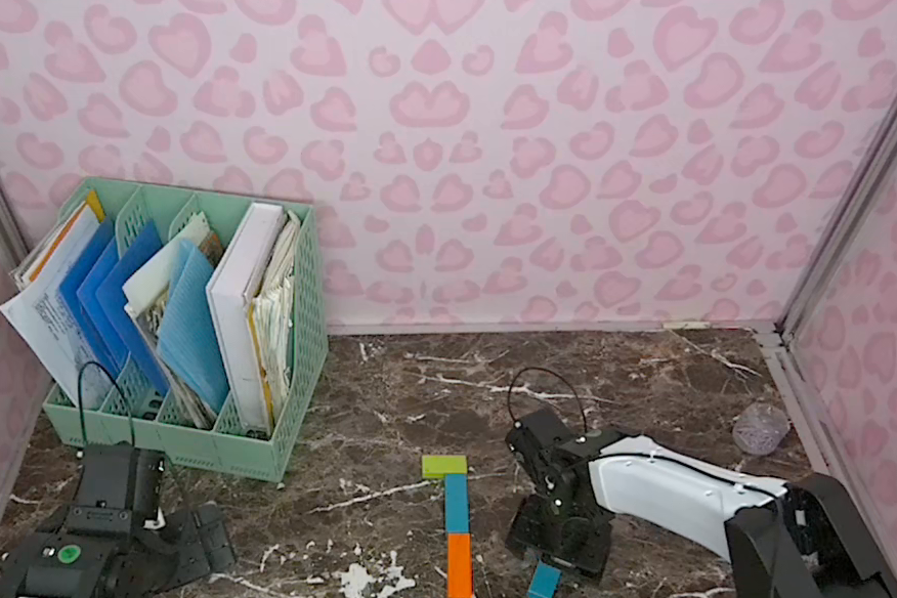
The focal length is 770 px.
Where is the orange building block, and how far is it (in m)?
(459, 545), 0.978 m
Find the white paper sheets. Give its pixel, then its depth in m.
(34, 306), 0.938 m
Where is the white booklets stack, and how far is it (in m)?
(249, 285), 0.907 m
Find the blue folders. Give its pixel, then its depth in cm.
(98, 276), 98.9 cm
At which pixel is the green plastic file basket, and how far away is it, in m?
(173, 322), 0.918 m
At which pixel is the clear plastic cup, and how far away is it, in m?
(758, 430), 1.047 m
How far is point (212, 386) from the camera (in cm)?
101.8
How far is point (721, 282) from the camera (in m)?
1.21
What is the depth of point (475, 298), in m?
1.23
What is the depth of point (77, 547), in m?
0.54
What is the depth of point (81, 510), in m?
0.60
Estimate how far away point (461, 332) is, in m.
1.24
